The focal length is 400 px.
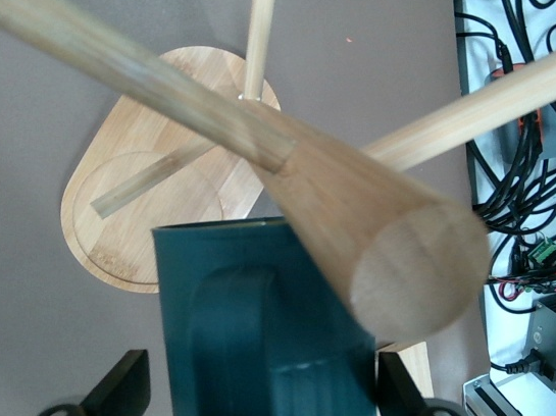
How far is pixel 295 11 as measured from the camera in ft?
1.03

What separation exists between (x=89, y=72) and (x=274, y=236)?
57 millimetres

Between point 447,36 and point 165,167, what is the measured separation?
0.932 feet

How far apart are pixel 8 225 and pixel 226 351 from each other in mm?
300

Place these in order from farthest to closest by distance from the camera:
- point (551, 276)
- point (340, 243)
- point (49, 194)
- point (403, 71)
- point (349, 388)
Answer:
point (551, 276) > point (403, 71) > point (49, 194) > point (349, 388) > point (340, 243)

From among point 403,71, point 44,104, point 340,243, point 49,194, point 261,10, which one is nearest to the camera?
point 340,243

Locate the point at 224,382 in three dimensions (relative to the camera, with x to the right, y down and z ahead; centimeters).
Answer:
(-1.3, 4.3, 9.6)

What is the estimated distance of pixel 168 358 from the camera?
0.386ft

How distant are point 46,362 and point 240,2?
0.36 meters

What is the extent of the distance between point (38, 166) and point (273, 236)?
275 millimetres

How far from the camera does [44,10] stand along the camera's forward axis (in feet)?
0.21

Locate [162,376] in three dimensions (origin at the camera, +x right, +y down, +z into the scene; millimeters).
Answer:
(-119, 174, 402)

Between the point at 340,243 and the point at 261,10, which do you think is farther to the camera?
the point at 261,10

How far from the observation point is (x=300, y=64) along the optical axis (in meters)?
0.33

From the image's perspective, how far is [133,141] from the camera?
1.009 feet

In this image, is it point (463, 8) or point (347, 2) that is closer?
point (347, 2)

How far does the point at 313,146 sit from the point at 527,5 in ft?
1.27

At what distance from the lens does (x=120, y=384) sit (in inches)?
4.91

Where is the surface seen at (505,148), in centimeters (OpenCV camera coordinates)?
(23.4, -6.1, 40.1)

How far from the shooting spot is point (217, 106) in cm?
8.5

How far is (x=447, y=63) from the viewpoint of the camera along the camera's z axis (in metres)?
0.36

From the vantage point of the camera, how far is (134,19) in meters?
0.29

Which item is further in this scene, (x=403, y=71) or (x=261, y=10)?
(x=403, y=71)
